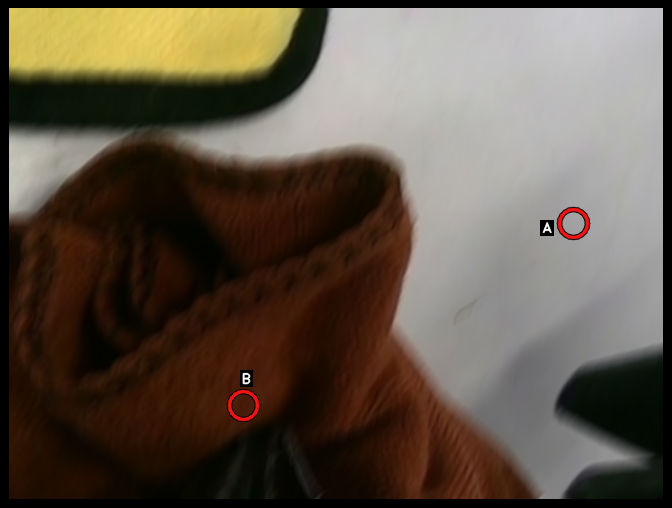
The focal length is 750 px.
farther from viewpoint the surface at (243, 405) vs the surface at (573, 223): surface at (573, 223)
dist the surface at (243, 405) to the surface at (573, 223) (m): 0.158
